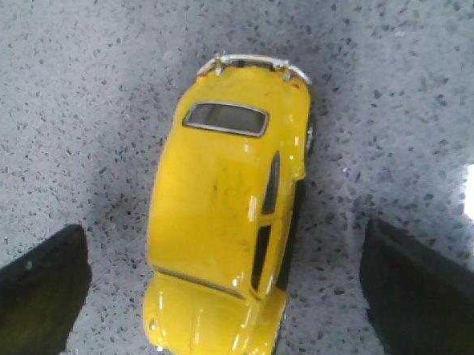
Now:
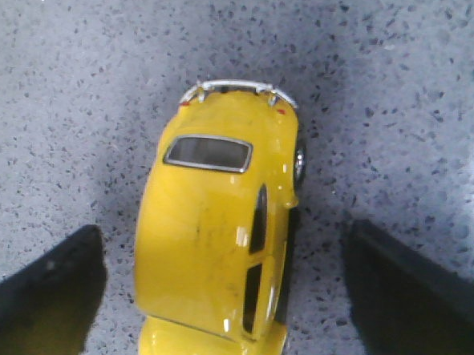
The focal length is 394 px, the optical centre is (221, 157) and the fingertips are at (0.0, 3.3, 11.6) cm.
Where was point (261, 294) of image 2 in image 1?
[268, 255]
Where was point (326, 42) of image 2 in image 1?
[341, 26]
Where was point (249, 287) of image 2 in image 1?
[258, 245]
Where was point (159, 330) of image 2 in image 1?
[166, 287]
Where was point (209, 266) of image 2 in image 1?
[223, 222]
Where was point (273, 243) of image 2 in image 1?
[282, 208]
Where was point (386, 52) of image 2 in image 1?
[396, 38]
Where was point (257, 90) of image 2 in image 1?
[273, 66]
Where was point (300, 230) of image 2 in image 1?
[305, 203]
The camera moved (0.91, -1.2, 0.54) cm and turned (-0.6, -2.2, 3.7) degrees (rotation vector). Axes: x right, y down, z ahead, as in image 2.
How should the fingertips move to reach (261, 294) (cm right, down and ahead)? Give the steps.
Match in image 1: (268, 255)
Lens distortion: small
Without the rotation = (268, 255) rotated by (0.6, 2.2, -3.7) degrees = (289, 247)
Disparity in y = 247 - 294 = -47 px
Pixels from centre = 247 - 157 = 90 px
Depth = (focal length · move down - pixels from centre · move ahead) / disparity = (394 · (-1.2) - 90 · 0.54) / (-47) = (-472.8 - 48.6) / (-47) = -521.4 / (-47) = 11.1 cm
Right of the camera = (x - centre x) · depth / focal length = (261 - 221) · 11.1 / 394 = 1.1 cm
Down from the camera = (y - centre y) · depth / focal length = (294 - 157) · 11.1 / 394 = 3.9 cm
Offset = (right, down, depth) - fingertips = (1.1, 3.9, 11.1) - (0.0, 3.3, 11.6) = (1.1, 0.6, -0.5) cm
Would the fingertips close on that exact spot? yes
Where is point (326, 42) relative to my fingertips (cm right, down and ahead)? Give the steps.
Match in image 1: (341, 26)
Lens distortion: small
Without the rotation = (341, 26) rotated by (0.6, 2.2, -3.7) degrees = (349, 12)
Disparity in y = 12 - 42 = -30 px
Pixels from centre = 12 - 157 = -145 px
Depth = (focal length · move down - pixels from centre · move ahead) / disparity = (394 · (-1.2) - (-145) · 0.54) / (-30) = (-472.8 - (-78.3)) / (-30) = -394.5 / (-30) = 13.2 cm
Right of the camera = (x - centre x) · depth / focal length = (326 - 221) · 13.2 / 394 = 3.5 cm
Down from the camera = (y - centre y) · depth / focal length = (42 - 157) · 13.2 / 394 = -3.9 cm
Offset = (right, down, depth) - fingertips = (3.5, -3.9, 13.2) - (0.0, 3.3, 11.6) = (3.5, -7.2, 1.6) cm
Would the fingertips close on that exact spot? no
